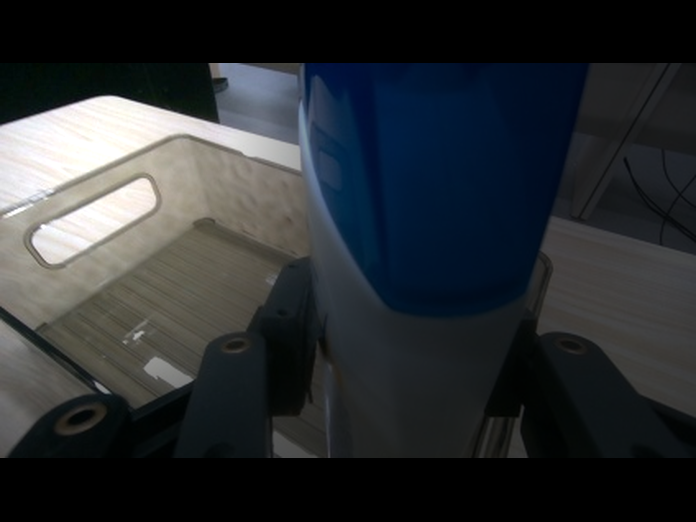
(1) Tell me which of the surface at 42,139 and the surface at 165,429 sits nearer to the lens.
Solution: the surface at 165,429
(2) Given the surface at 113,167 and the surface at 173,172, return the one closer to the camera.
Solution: the surface at 113,167
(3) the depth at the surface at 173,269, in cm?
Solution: 26.7 centimeters
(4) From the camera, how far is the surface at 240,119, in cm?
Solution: 200.1 centimeters
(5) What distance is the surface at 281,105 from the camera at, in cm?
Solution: 216.0 centimeters
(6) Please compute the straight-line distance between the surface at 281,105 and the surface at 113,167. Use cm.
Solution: 214.1 centimeters
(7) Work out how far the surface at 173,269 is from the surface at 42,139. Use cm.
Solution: 31.5 centimeters
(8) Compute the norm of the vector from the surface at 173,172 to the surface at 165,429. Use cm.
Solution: 24.5 centimeters
